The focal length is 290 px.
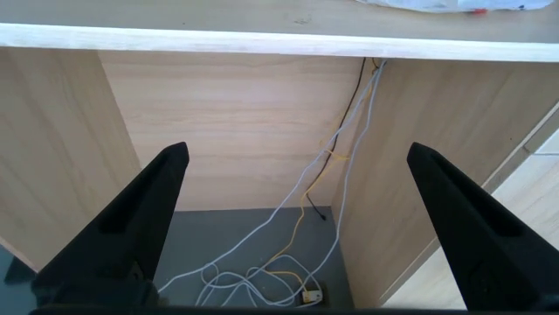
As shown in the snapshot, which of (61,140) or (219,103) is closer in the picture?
(61,140)

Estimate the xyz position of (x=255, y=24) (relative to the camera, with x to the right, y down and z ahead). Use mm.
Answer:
(-22, -118, 246)

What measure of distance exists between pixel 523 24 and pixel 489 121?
0.675ft

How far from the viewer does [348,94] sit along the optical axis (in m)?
0.866

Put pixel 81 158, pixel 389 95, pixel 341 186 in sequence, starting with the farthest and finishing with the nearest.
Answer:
pixel 341 186, pixel 389 95, pixel 81 158

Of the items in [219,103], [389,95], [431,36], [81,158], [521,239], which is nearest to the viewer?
[521,239]

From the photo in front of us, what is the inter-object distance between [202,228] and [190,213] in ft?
0.280

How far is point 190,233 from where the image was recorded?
112.6cm

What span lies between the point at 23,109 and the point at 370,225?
842 mm

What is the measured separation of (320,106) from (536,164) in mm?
562

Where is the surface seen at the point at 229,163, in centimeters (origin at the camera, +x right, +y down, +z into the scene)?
(-18.0, -0.9, 102.1)

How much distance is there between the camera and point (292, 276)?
3.460 ft

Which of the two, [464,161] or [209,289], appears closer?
[464,161]

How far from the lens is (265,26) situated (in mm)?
243

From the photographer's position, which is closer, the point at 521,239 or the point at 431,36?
the point at 521,239

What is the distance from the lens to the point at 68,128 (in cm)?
60.5

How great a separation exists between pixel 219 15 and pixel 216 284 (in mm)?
955

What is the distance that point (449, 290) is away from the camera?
75.3 centimetres

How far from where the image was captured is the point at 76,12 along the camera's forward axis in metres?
0.240

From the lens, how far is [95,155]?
70.3 cm

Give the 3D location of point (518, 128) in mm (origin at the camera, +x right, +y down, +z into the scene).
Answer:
(332, -54, 415)

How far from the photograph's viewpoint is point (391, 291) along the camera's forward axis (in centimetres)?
77.0

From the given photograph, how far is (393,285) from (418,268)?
14.0cm
